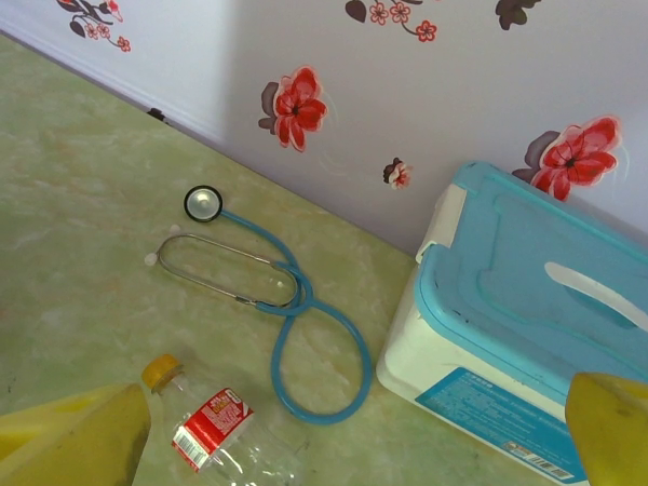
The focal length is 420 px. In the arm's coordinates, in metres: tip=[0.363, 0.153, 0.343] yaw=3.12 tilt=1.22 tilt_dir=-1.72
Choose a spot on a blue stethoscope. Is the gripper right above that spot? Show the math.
Blue stethoscope: pixel (306, 291)
Going straight down, the gripper lands: below the image
Gap right in the image ≈ 0.049 m
Gap up in the image ≈ 0.253 m
Image right, in the arm's axes = (cos(yaw), sin(yaw)) = (cos(3.12), sin(3.12)) = (-1.000, 0.022)
Image up, in the arm's axes = (-sin(yaw), cos(yaw)) = (-0.022, -1.000)
Move = gap right × image right + gap up × image up = 0.049 × (-1.000, 0.022) + 0.253 × (-0.022, -1.000) = (-0.055, -0.252) m
New position = tip + move = (0.363, 0.153) + (-0.055, -0.252) = (0.308, -0.099) m
Distance to move = √((-0.055)² + (-0.252)²) = 0.258 m
Lined up (within 0.02 m)? 0.258 ≥ 0.02, so no
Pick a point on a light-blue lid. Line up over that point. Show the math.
Light-blue lid: pixel (540, 331)
Going straight down, the gripper lands: below the image
Gap right in the image ≈ 0.209 m
Gap up in the image ≈ 0.137 m
Image right, in the arm's axes = (cos(yaw), sin(yaw)) = (cos(3.12), sin(3.12)) = (-1.000, 0.022)
Image up, in the arm's axes = (-sin(yaw), cos(yaw)) = (-0.022, -1.000)
Move = gap right × image right + gap up × image up = 0.209 × (-1.000, 0.022) + 0.137 × (-0.022, -1.000) = (-0.212, -0.132) m
New position = tip + move = (0.363, 0.153) + (-0.212, -0.132) = (0.151, 0.021) m
Distance to move = √((-0.212)² + (-0.132)²) = 0.250 m
Lined up before moving (within 0.02 m)? 0.250 ≥ 0.02, so no
